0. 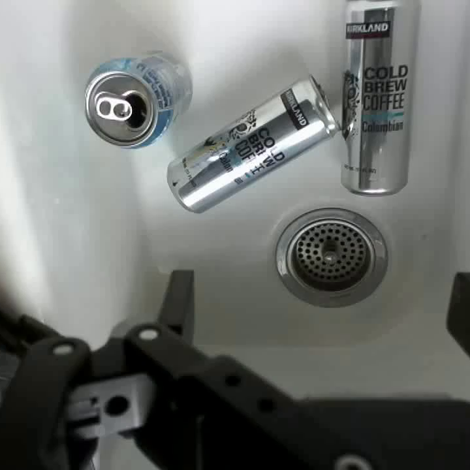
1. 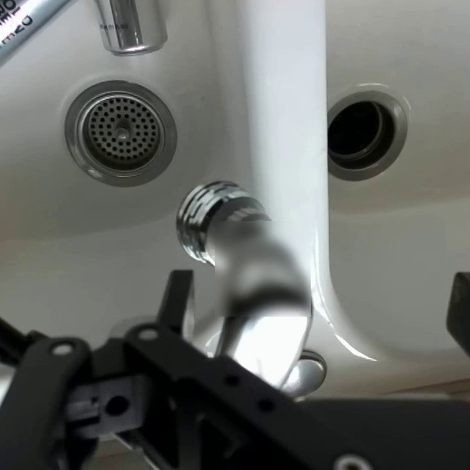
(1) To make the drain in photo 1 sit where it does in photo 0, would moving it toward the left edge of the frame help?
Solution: No.
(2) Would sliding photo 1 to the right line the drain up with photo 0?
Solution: Yes.
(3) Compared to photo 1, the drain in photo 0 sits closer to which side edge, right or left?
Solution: Right.
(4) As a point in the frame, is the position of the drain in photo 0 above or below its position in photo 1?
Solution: Below.
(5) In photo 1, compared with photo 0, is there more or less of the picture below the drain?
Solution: More.
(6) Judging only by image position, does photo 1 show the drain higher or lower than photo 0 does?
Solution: Higher.
